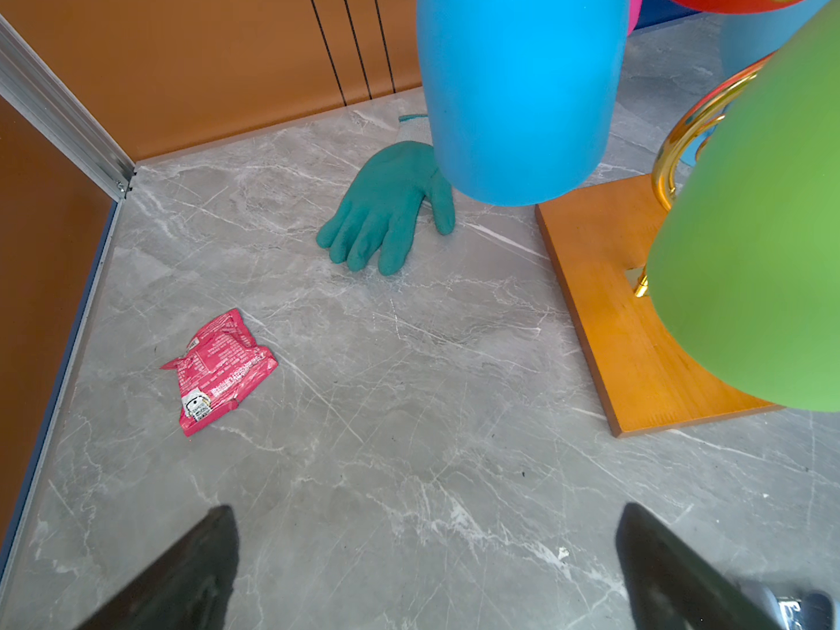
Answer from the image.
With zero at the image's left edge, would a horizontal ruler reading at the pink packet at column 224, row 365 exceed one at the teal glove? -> No.
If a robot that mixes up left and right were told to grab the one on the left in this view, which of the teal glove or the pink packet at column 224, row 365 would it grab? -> The teal glove.
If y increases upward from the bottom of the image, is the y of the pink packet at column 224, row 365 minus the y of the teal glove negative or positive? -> Negative.
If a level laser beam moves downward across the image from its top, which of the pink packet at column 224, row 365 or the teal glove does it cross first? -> The teal glove.
